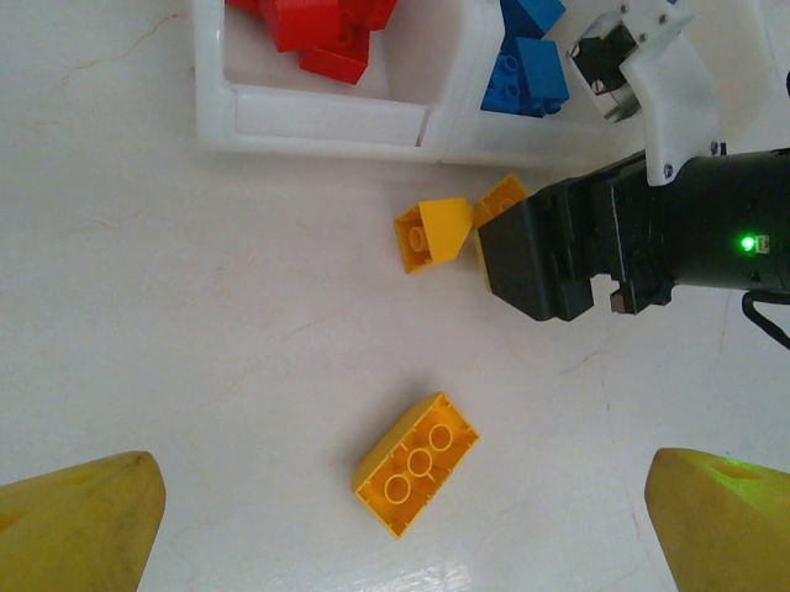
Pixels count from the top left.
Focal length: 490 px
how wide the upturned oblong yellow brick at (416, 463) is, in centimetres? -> 3.6 cm
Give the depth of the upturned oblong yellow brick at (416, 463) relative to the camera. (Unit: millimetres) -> 233 mm
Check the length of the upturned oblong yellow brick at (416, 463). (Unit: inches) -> 2.5 in
